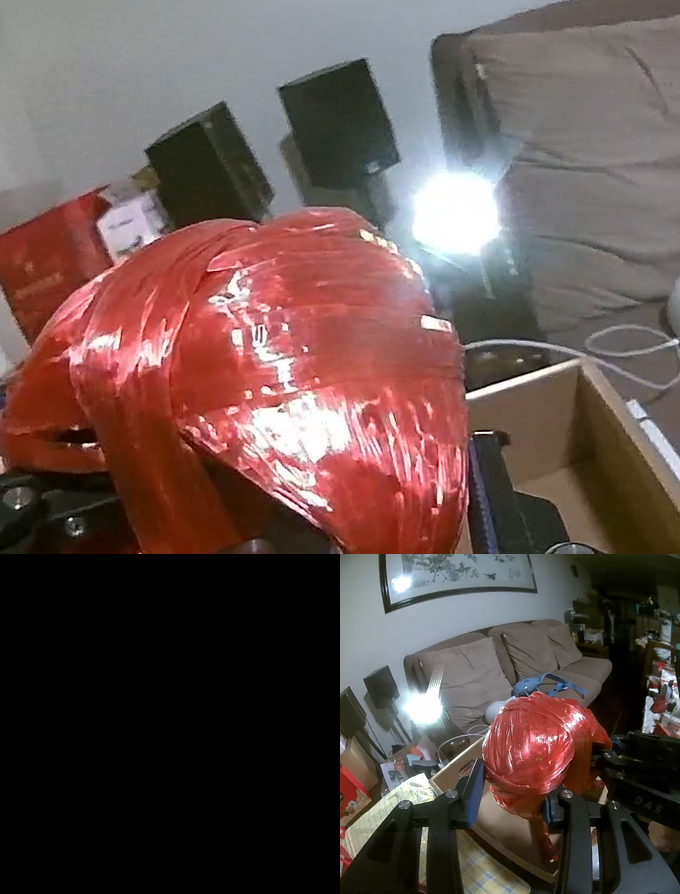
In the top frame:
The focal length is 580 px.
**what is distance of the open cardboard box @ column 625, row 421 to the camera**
about 36.6 cm

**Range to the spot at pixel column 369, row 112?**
about 108.6 cm

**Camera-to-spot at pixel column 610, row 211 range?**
about 85.7 cm

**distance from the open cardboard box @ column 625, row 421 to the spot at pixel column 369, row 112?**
about 84.5 cm

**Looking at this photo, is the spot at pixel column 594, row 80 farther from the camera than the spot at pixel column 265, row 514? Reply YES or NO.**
YES

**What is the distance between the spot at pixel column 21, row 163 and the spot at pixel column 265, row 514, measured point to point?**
about 142.8 cm

